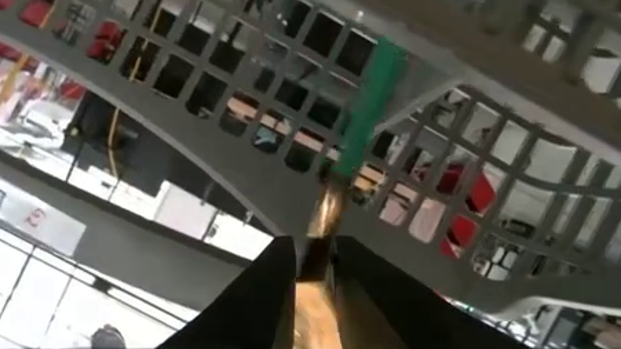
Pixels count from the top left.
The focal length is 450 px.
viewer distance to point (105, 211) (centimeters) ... 13.8
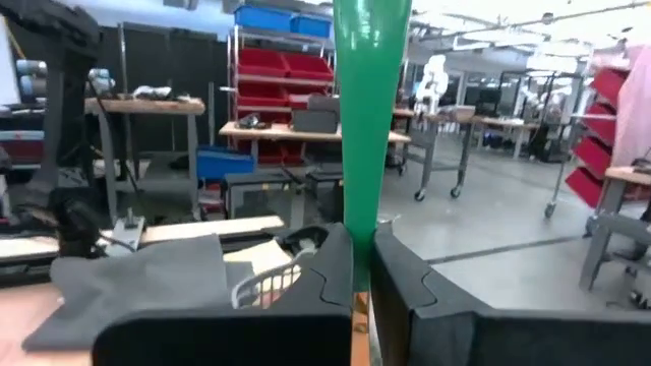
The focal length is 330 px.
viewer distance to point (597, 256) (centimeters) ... 209.5
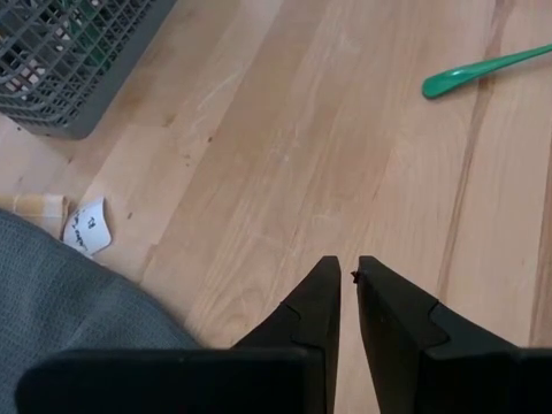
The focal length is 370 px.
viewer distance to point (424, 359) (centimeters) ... 5.5
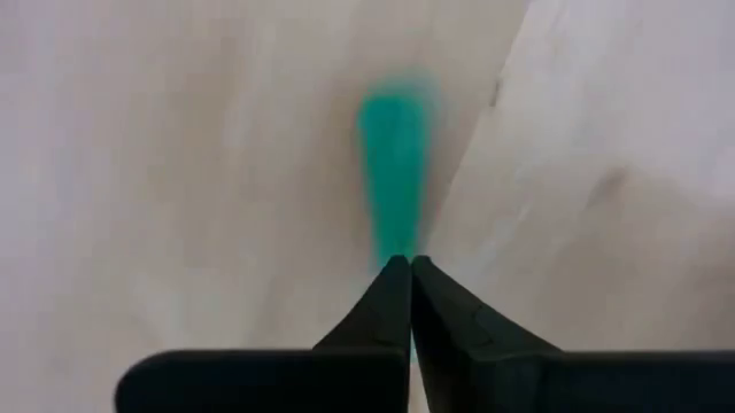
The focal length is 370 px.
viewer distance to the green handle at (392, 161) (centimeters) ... 12.8
